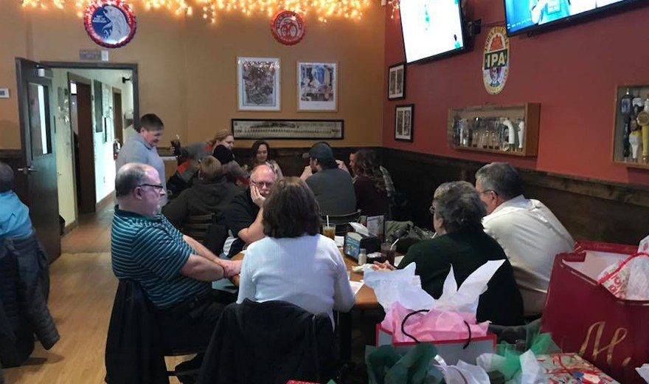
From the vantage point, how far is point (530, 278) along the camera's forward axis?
252cm

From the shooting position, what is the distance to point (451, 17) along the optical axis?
175 inches

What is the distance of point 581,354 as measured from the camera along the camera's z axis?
1234mm

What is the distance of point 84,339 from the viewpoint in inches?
147

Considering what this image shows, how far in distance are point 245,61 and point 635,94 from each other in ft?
14.4

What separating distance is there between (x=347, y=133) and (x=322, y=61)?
2.92 ft

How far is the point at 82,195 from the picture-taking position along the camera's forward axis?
8.41 metres

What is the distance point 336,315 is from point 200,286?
0.72 metres

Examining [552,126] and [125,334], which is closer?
[125,334]

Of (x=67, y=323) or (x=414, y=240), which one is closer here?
(x=414, y=240)

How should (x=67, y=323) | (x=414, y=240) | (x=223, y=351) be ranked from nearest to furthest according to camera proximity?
(x=223, y=351), (x=414, y=240), (x=67, y=323)

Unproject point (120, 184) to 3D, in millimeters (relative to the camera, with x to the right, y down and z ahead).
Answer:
(-890, -34, 2412)

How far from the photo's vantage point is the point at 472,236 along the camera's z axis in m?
2.26

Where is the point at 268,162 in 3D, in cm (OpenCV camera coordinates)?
(-59, -30, 576)

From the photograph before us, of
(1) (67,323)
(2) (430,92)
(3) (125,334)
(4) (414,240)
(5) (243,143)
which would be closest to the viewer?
(3) (125,334)

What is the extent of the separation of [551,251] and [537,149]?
4.38 ft

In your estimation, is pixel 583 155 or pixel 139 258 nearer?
pixel 139 258

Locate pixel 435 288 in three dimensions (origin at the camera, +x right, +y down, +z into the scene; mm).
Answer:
(436, 378, 2168)

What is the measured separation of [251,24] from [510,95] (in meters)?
3.36

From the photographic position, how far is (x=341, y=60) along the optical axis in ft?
21.3

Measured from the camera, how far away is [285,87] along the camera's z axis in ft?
21.1

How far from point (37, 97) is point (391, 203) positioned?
365cm

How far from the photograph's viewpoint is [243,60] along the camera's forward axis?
6.31 meters
